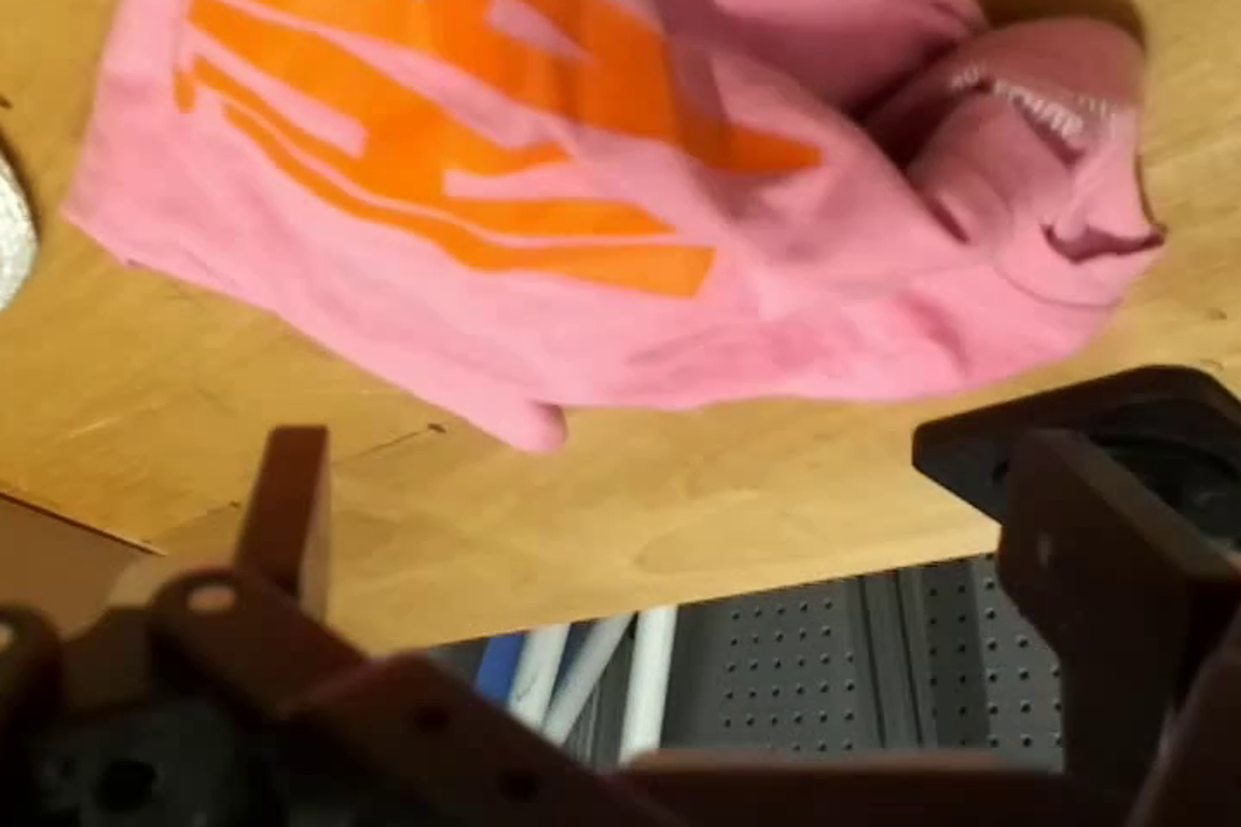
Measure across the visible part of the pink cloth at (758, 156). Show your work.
Actual span ≈ 19.0 cm
Endpoints: (119, 5), (1156, 251)
Apparent span = sqrt((1156 - 119)^2 + (251 - 5)^2) = 1066 px
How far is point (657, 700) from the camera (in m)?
1.123
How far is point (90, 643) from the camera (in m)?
0.117
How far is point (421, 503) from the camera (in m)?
0.467
